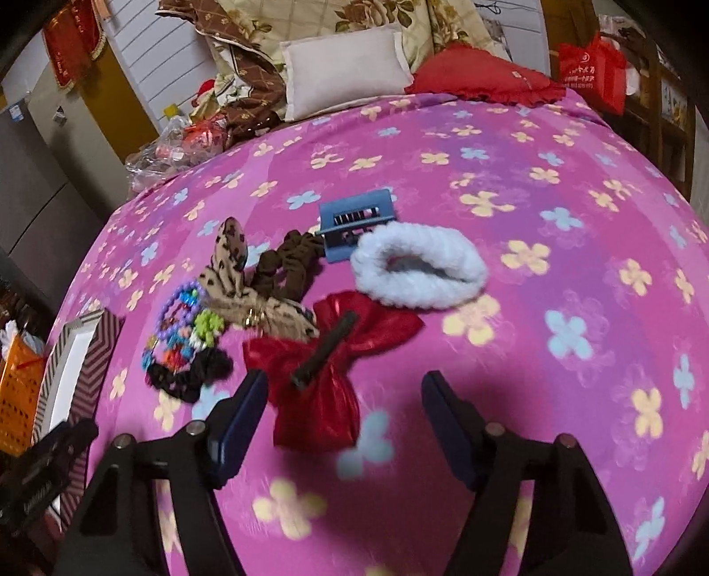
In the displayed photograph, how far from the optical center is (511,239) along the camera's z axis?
18.2cm

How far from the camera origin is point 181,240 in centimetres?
34.3

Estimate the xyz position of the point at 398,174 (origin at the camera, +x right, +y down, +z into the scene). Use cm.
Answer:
(6.3, -14.4, 27.5)

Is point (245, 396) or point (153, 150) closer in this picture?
point (245, 396)

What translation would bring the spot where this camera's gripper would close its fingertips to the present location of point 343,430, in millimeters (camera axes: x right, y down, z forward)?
(0, 31, 3)

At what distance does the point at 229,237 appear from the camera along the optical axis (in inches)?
7.34

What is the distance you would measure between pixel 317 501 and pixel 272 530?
1.42 inches

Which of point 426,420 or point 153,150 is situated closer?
point 426,420

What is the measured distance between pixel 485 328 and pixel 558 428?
7.9cm

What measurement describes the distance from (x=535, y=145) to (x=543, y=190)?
0.13m

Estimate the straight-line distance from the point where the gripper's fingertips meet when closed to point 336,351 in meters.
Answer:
0.02

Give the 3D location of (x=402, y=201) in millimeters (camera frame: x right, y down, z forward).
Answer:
(58, -98, 244)

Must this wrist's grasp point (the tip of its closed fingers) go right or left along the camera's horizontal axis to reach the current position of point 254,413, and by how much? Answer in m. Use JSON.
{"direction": "left", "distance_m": 0.035}

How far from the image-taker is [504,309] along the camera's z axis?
0.15 m

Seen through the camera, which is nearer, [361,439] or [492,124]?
[361,439]

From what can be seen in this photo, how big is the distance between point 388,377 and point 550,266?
5.79 inches

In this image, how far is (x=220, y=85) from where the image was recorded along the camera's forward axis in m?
0.66

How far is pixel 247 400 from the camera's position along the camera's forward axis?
90mm

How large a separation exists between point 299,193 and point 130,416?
31.2cm

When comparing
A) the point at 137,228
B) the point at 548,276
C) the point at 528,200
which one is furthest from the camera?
the point at 137,228

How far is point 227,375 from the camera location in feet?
0.61

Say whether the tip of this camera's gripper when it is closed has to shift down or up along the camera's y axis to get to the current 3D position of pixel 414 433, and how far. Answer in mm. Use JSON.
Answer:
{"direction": "down", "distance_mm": 33}

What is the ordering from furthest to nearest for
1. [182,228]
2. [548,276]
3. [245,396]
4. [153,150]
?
1. [153,150]
2. [182,228]
3. [548,276]
4. [245,396]

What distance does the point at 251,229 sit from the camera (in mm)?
291

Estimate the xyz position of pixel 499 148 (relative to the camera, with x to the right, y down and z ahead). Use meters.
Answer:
(0.204, -0.199, 0.265)

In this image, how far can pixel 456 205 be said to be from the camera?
221mm

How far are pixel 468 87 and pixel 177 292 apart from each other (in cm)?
66.0
